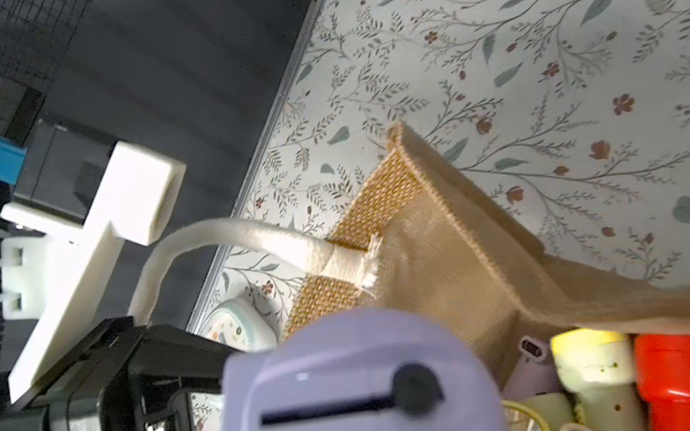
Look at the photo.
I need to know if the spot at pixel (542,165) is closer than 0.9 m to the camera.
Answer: yes
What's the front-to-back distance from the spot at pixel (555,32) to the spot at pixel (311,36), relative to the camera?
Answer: about 0.216 m
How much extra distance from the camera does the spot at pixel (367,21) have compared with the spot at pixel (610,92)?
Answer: about 0.201 m
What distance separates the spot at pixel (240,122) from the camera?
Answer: about 0.661 m
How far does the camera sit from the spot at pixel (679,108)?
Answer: about 0.345 m
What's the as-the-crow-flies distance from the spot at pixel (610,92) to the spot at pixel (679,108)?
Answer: about 0.053 m
